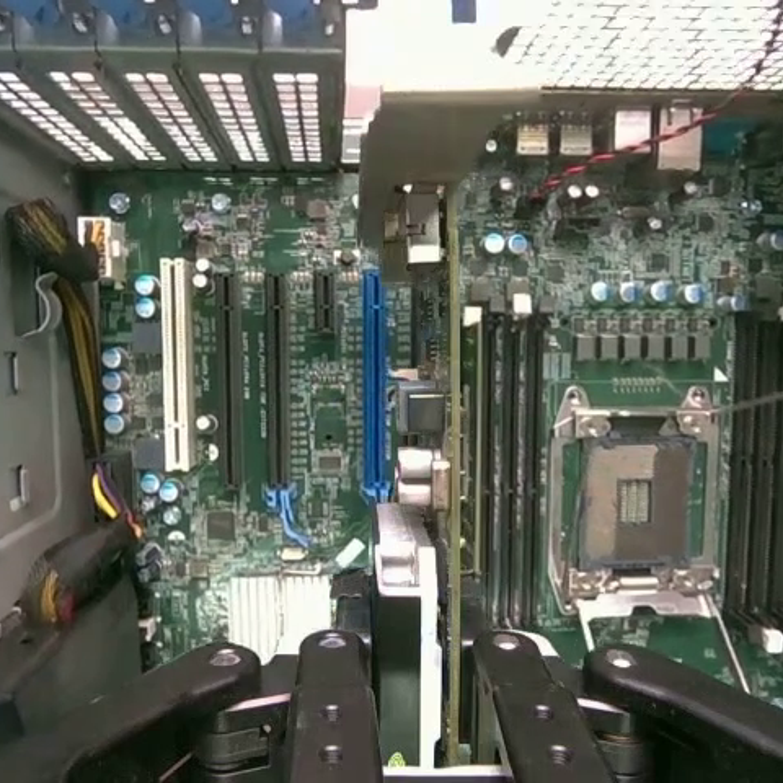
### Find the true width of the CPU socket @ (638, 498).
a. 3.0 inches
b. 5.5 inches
a. 3.0 inches

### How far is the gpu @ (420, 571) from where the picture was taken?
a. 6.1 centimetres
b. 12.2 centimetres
b. 12.2 centimetres

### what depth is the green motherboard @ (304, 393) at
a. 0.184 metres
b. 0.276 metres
b. 0.276 metres

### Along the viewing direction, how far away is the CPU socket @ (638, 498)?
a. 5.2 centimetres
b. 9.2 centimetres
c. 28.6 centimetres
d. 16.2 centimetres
c. 28.6 centimetres

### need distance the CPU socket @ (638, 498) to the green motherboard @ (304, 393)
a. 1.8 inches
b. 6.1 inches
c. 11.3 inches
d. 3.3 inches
b. 6.1 inches

